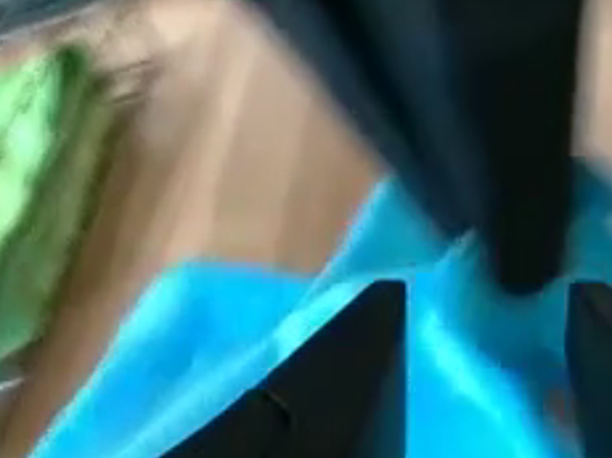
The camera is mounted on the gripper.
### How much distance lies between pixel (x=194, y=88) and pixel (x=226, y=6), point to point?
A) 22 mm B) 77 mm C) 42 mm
B

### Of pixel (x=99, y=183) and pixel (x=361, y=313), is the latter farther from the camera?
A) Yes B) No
B

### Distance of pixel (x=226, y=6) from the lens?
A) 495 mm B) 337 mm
A

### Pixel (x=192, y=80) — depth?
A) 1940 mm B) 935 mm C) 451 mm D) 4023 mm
C

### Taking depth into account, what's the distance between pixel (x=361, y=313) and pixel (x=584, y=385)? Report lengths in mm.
27 mm

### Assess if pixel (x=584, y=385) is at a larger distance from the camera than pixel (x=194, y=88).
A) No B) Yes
A

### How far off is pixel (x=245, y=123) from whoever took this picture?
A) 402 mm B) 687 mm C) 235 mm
A

